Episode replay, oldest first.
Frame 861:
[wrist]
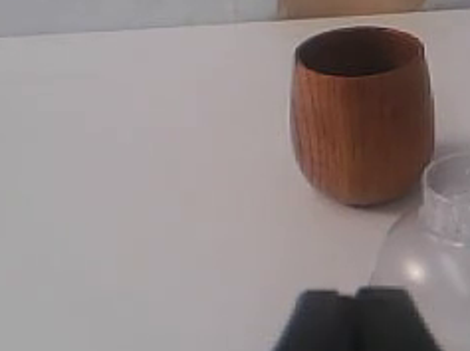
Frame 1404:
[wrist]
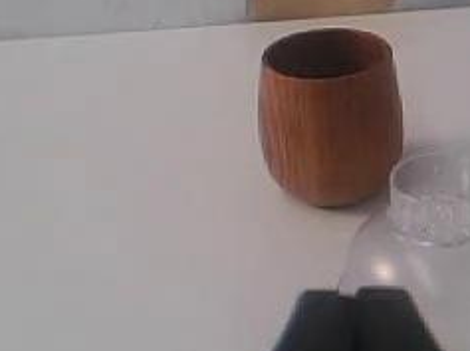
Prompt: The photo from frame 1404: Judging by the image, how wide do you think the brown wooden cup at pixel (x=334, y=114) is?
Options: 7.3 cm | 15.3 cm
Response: 7.3 cm

